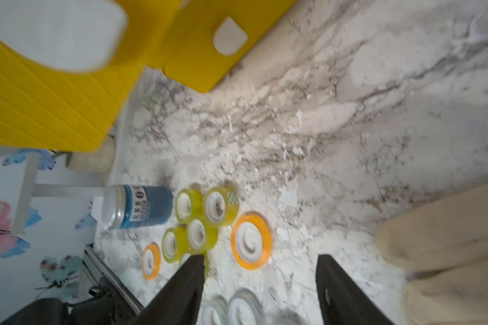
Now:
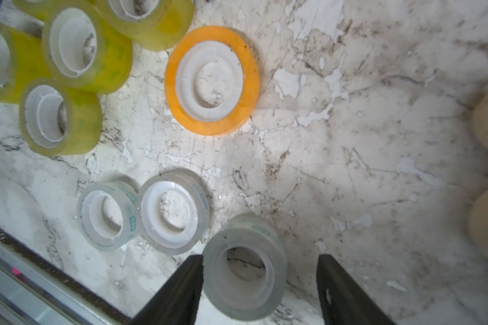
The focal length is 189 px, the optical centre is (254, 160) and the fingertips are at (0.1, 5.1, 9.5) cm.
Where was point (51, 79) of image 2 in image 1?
[189, 250]
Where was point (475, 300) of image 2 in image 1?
out of view
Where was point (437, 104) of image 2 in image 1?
[359, 236]
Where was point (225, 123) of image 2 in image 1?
[260, 260]
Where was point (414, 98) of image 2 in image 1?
[345, 234]
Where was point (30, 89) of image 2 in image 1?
[182, 255]
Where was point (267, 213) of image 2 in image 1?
[292, 316]
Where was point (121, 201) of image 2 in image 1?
[219, 312]
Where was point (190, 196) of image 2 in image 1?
[250, 308]
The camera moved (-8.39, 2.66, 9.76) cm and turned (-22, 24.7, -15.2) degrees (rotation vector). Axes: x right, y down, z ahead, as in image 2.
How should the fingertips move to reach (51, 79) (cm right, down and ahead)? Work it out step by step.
Same point in image 1: (189, 250)
Lens distortion: small, but non-square pixels can throw off triangulation
Depth: about 11.4 cm
Right of the camera: about -12.3 cm
Down from the camera: about -4.6 cm
Offset = (right, down, depth) - fingertips = (-12.3, -4.6, 11.4) - (0.1, 5.1, 9.5) = (-12.4, -9.7, 1.9) cm
Would the fingertips close on that exact spot? no
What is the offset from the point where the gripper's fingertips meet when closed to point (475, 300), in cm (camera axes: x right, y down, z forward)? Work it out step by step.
Same point in image 1: out of view, so can't triangulate
Depth: about 9.1 cm
Right of the camera: about 10.7 cm
Down from the camera: about 6.4 cm
Offset = (right, down, depth) - fingertips = (10.7, 6.4, 9.1) - (0.1, 5.1, 9.5) = (10.6, 1.3, -0.4) cm
Would the fingertips close on that exact spot? no
